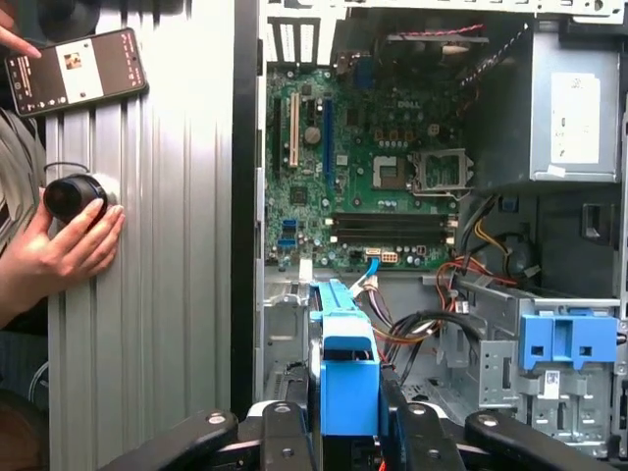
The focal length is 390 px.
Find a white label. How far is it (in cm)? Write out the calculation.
Pixel: (576, 118)
Opposite edges: (575, 73), (575, 163)
Size in pixels = 163 - 73 = 90 px
Actual size ≈ 7.9 cm
Distance from the camera = focal length · actual size / size in pixels = 390 · 7.9 / 90 = 34.2 cm
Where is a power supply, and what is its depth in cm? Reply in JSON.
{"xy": [505, 109], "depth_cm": 38.0}
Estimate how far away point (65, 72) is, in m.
0.472
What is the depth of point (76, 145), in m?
0.482
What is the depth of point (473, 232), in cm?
48.8
